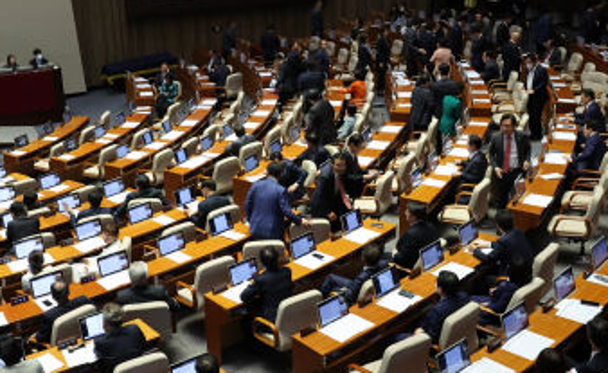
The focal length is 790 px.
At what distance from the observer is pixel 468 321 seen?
20.7ft

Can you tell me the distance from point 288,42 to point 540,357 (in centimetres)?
1688

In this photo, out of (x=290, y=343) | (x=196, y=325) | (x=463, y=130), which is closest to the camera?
(x=290, y=343)

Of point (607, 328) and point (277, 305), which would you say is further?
point (277, 305)

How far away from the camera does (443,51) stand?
14057mm

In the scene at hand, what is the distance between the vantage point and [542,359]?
5275 millimetres

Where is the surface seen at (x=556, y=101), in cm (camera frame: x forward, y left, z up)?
(1305, -410, 138)

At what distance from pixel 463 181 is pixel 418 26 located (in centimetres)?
934

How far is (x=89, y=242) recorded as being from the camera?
889cm

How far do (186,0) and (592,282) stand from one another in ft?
50.7

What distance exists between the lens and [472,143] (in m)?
9.58

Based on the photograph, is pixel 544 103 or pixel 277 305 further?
pixel 544 103

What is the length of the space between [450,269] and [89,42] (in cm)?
1507

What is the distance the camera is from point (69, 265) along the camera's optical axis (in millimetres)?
7981

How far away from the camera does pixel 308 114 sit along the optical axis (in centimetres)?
1168

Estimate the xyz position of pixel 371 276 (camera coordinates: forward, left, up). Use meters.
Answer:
(7.13, -0.59, -0.79)

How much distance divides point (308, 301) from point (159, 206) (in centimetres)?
367

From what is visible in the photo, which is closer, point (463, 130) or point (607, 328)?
point (607, 328)

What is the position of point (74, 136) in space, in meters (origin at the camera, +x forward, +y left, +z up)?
(13.69, 4.01, 0.88)

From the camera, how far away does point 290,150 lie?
11.7 meters

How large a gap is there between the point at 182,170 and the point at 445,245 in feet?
15.1

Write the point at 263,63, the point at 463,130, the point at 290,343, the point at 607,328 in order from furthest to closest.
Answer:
the point at 263,63
the point at 463,130
the point at 290,343
the point at 607,328

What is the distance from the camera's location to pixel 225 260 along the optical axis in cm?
772
